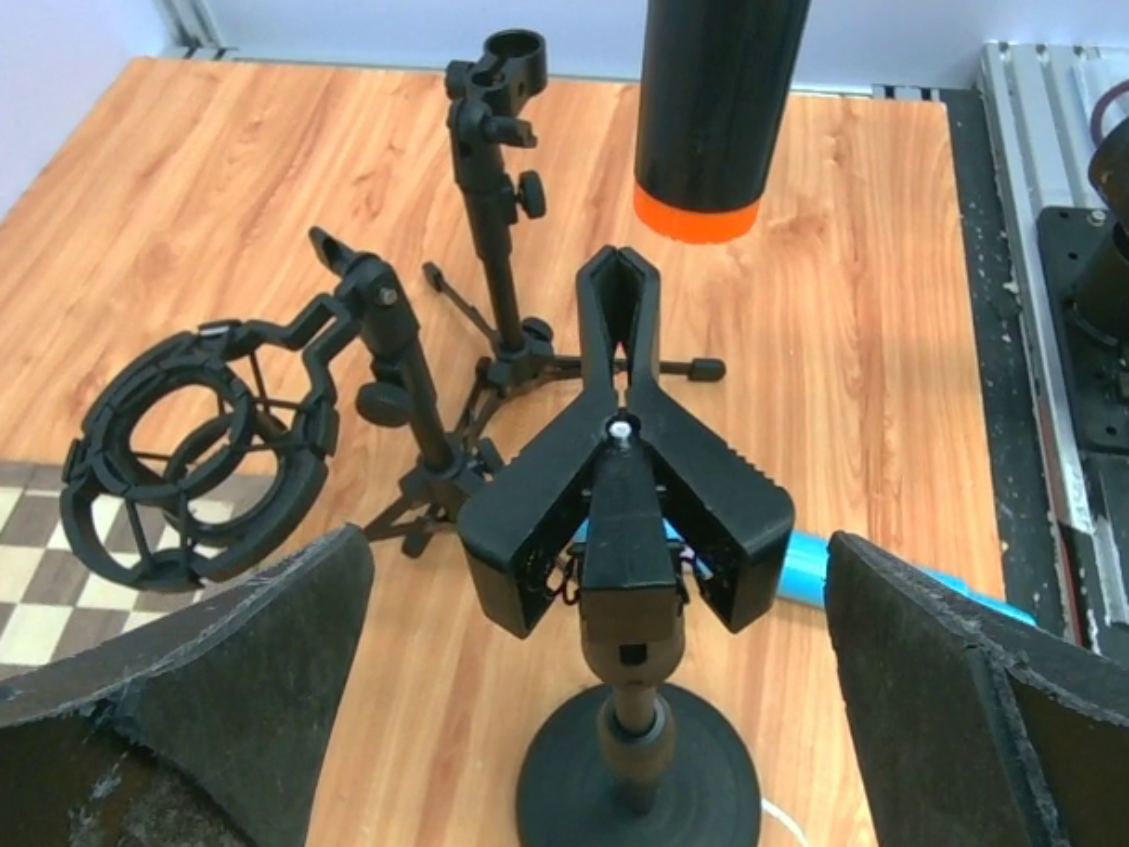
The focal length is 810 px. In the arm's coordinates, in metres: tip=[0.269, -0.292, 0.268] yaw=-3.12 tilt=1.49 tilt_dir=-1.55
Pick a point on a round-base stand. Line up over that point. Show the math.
Round-base stand: at (595, 846)
Where the gripper would land: (593, 547)
Error right in the image ~ -0.020 m
Error up in the image ~ -0.017 m
Image right, in the arm's axes = (cos(yaw), sin(yaw)) = (cos(-3.12), sin(-3.12)) = (-1.000, -0.022)
Image up, in the arm's axes = (-sin(yaw), cos(yaw)) = (0.022, -1.000)
Move = error right * image right + error up * image up = -0.020 * (-1.000, -0.022) + (-0.017) * (0.022, -1.000) = (0.020, 0.017) m
New position = tip + move = (0.269, -0.292) + (0.020, 0.017) = (0.289, -0.275) m
Length of the move = sqrt(0.020**2 + 0.017**2) = 0.026 m
Lined up before moving (within 0.02 m)? 0.026 >= 0.02, so no
